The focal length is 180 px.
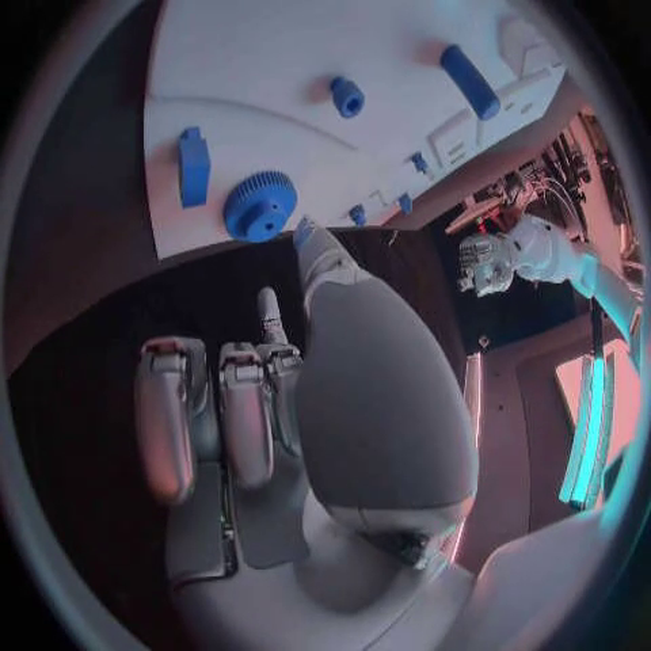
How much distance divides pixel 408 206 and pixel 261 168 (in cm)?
25.7

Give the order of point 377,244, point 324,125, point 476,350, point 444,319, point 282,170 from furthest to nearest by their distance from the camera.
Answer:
point 476,350, point 444,319, point 377,244, point 282,170, point 324,125

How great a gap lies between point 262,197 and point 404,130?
0.425ft

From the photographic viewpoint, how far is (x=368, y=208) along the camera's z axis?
0.823 ft

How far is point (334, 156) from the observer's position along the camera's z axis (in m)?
0.120

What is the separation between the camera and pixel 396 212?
329 mm

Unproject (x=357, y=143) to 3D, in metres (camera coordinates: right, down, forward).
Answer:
(0.028, -0.113, 0.113)

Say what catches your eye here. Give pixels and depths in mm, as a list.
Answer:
- gear [261, 206]: 116 mm

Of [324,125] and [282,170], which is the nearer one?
[324,125]

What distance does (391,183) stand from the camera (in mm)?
205

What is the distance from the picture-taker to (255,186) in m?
0.104

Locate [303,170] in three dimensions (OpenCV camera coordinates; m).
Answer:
(-0.013, -0.094, 0.120)

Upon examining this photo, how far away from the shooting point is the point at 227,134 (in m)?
0.063

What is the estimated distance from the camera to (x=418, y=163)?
0.159 metres

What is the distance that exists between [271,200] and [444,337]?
6.292 ft

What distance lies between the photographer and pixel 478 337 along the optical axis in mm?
2054

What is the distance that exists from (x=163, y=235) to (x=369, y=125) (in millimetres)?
159

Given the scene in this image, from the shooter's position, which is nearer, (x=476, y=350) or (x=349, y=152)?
(x=349, y=152)
